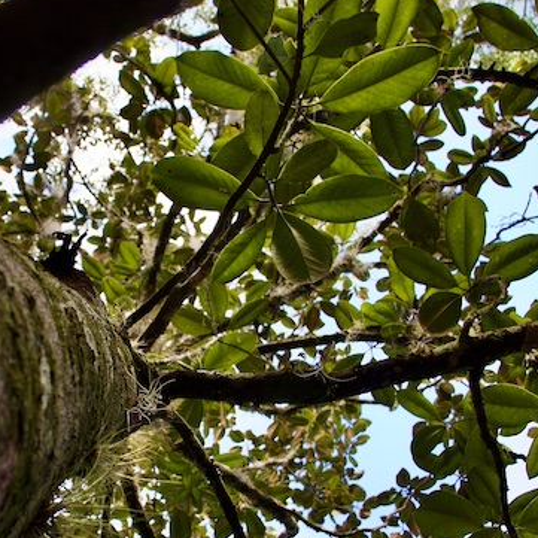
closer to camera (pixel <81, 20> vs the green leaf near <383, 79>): pixel <81, 20>
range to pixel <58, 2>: 36.8 centimeters
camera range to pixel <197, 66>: 84.4 centimeters
